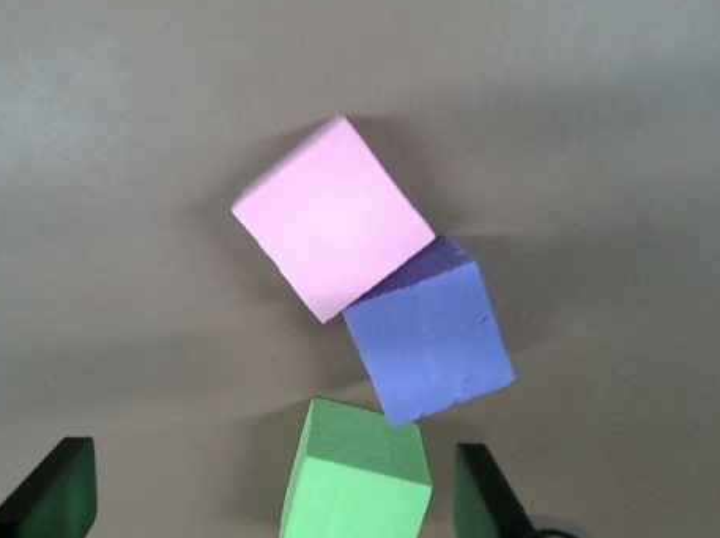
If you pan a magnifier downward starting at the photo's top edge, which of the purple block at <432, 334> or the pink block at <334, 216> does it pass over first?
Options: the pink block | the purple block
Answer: the pink block
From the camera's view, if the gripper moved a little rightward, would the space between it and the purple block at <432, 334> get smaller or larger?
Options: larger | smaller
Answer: smaller
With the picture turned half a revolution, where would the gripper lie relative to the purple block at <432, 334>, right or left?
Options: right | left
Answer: right
